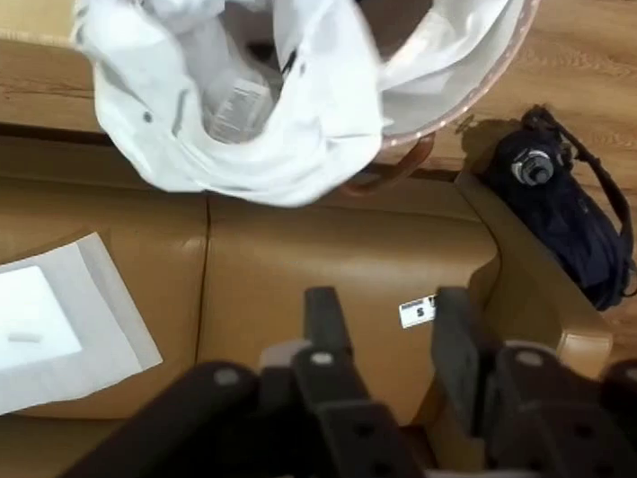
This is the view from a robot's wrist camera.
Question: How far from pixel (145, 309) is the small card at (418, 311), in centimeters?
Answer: approx 51.7 centimeters

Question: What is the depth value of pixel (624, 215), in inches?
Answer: 54.3 inches or so.

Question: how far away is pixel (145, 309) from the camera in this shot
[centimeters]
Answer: It's roughly 119.6 centimeters from the lens.

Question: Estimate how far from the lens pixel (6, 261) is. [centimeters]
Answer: 105.8 centimeters or so.

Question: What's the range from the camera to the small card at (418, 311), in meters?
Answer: The depth is 1.282 meters.

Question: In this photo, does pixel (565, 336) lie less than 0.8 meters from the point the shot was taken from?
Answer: No

